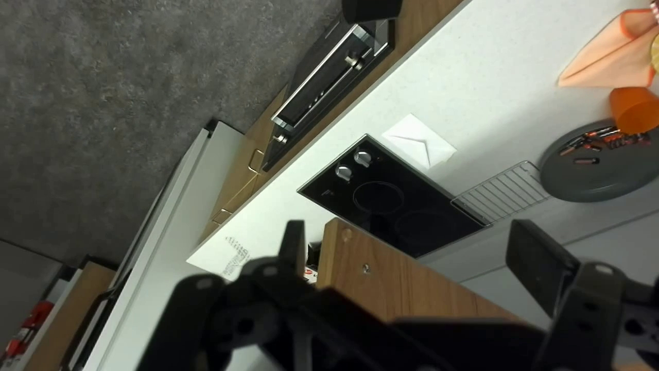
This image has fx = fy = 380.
Give me the range from the camera to the dark grey plate. In cm, please.
Answer:
88.2
How broad is the white paper (cm)?
Answer:
8.9
Give me the depth of the orange cup. In cm, please.
Answer:
67.6
